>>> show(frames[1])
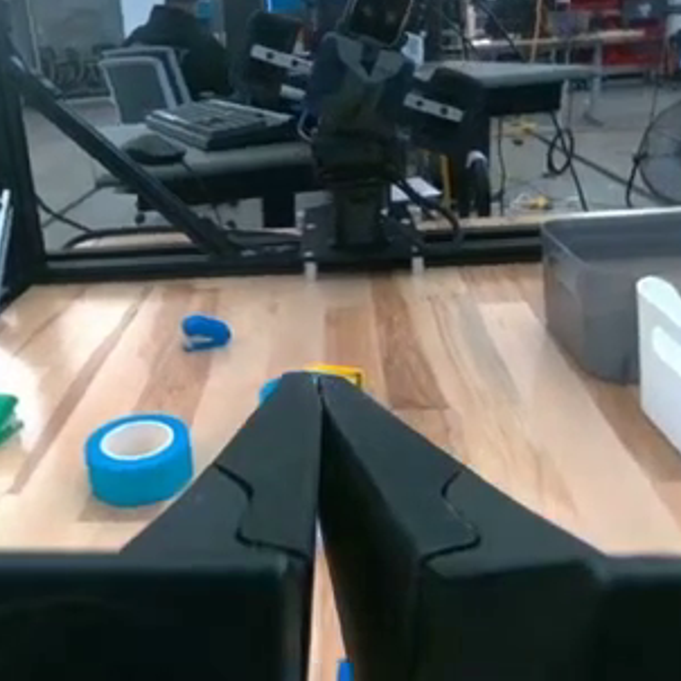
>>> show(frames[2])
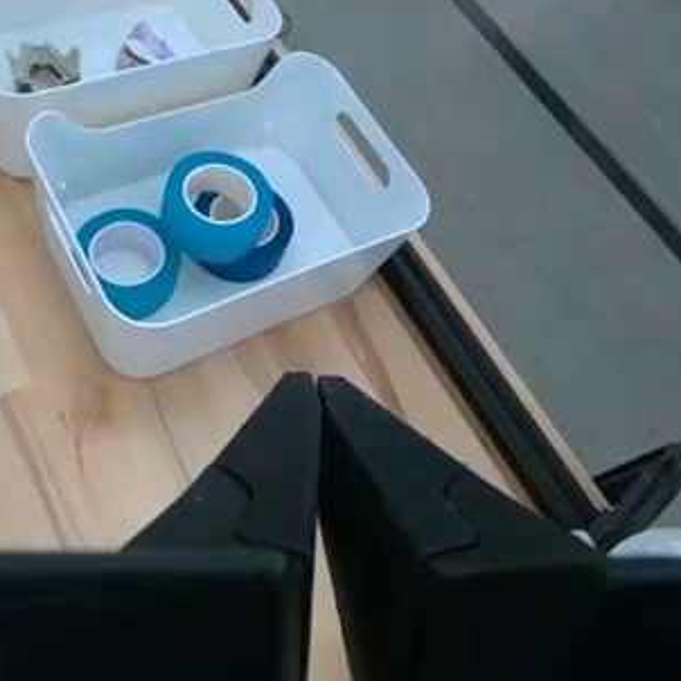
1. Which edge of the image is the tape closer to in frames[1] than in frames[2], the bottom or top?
bottom
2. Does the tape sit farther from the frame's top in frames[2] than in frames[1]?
no
